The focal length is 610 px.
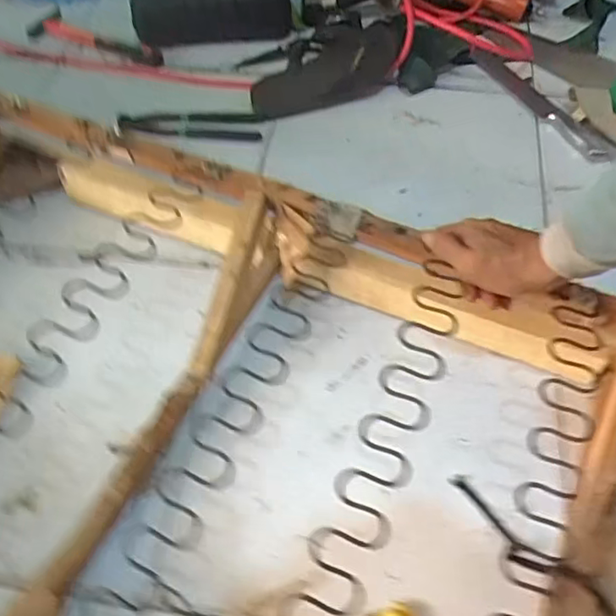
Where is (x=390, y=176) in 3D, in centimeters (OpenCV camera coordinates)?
(11.7, -18.7, 86.2)

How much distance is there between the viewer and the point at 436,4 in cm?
104.2

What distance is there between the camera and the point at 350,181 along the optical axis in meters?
0.861

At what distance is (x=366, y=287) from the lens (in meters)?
0.712

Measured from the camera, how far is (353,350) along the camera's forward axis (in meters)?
0.712

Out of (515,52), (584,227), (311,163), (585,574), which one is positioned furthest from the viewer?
(515,52)

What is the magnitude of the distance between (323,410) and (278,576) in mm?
179

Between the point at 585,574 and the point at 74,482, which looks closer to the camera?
the point at 585,574

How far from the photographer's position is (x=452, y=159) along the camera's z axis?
86.9 centimetres

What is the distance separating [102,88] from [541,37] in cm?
76.0

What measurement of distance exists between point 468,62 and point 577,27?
244 mm

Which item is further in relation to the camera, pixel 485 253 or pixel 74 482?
pixel 74 482

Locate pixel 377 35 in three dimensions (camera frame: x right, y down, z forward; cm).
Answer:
(10.9, -42.3, 94.2)

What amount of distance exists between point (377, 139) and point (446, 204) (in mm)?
155

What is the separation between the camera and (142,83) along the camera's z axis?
1.023 m

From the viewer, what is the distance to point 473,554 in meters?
0.583

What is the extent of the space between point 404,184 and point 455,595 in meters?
0.526

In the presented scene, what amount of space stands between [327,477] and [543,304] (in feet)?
0.934

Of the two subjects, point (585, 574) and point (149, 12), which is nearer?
point (585, 574)

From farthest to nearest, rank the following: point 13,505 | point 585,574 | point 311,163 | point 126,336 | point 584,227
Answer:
point 311,163 → point 126,336 → point 13,505 → point 585,574 → point 584,227

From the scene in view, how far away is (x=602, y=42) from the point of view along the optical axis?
3.425 feet

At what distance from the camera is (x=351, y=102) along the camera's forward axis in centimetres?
95.3

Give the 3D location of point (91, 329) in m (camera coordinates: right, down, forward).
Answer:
(-0.191, 0.019, 0.536)
